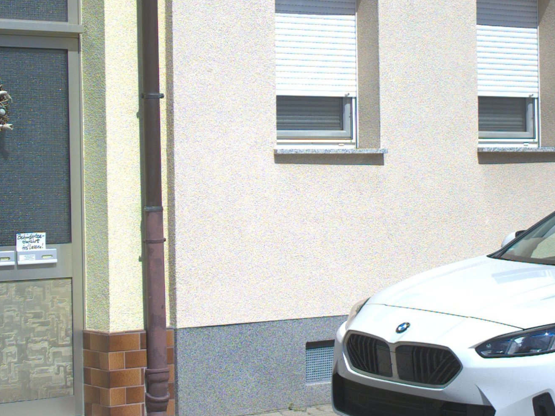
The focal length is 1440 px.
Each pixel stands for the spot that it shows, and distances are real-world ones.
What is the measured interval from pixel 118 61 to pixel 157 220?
3.12 feet

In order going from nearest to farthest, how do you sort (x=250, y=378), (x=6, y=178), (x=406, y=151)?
(x=6, y=178) → (x=250, y=378) → (x=406, y=151)

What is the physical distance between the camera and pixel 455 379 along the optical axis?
712cm

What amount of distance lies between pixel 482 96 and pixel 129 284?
115 inches

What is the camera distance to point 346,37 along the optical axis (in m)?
9.59

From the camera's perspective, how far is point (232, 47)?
8.72m

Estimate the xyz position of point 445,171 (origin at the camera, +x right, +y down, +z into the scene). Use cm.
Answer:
(114, -24, 976)

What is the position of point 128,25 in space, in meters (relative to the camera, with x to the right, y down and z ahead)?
(-0.87, -1.06, 8.40)

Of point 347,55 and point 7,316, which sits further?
point 347,55

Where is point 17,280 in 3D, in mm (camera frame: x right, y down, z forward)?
(-1512, 418, 8350)

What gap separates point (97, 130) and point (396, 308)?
82.4 inches

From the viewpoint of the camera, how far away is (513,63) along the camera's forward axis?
34.2 ft

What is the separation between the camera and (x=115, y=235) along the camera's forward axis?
27.6ft

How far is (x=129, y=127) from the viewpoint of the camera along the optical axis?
27.7 feet

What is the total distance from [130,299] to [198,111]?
46.7 inches

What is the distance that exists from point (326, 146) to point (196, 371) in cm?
183

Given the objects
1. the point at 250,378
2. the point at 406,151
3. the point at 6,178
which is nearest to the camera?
the point at 6,178

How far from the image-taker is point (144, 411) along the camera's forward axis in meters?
8.44

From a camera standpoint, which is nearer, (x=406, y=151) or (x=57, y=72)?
(x=57, y=72)

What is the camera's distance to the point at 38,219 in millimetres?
8417

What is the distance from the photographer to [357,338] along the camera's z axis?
304 inches

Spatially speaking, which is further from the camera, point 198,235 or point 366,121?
point 366,121

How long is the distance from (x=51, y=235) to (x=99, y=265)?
1.76ft
